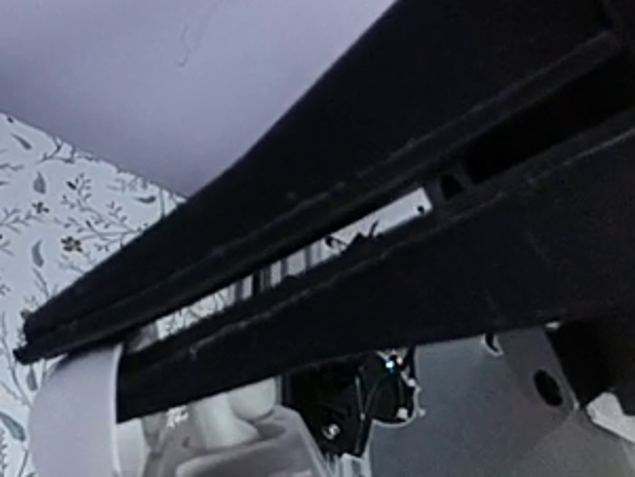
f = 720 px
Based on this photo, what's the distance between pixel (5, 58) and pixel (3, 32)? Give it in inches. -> Roughly 1.1 inches in a straight line.
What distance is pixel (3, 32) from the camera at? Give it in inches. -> Around 25.4 inches.
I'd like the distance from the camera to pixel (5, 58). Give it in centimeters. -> 66.2 centimeters.
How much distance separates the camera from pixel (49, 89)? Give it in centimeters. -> 68.4 centimeters, roughly.
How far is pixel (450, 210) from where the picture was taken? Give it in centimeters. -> Depth: 7.7 centimeters.
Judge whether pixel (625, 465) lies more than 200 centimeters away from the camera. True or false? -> False
